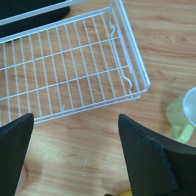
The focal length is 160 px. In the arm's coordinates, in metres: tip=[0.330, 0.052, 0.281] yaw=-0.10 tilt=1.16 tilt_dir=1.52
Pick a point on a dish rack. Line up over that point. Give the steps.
Dish rack: pixel (54, 69)
Where the gripper would land: (90, 134)
Offset right in the picture ~ -0.101 m
Offset up in the picture ~ 0.183 m
Picture right, in the arm's axes = (cos(yaw), sin(yaw)) = (cos(-0.10), sin(-0.10)) = (0.995, -0.100)
Picture up, in the arm's axes = (-sin(yaw), cos(yaw)) = (0.100, 0.995)
Move = offset right * picture right + offset up * picture up = -0.101 * (0.995, -0.100) + 0.183 * (0.100, 0.995) = (-0.082, 0.192) m
Target = tip + move = (0.330, 0.052) + (-0.082, 0.192) = (0.248, 0.244) m
Length of the move = sqrt((-0.082)**2 + 0.192**2) = 0.209 m
Already lined up (within 0.02 m)? 0.209 >= 0.02, so no
